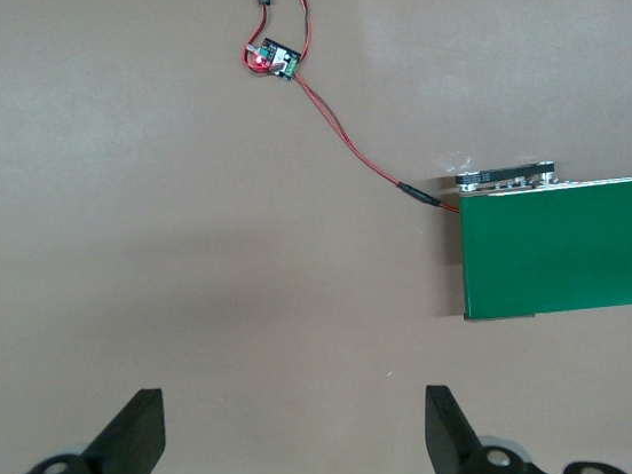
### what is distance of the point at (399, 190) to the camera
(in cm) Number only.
57.3

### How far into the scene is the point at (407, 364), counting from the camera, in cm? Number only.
62.2

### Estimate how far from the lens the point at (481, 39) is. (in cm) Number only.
52.8

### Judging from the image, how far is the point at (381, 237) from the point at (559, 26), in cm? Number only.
33.3

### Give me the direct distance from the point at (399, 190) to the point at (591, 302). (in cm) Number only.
26.2

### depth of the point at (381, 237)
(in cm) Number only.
58.7

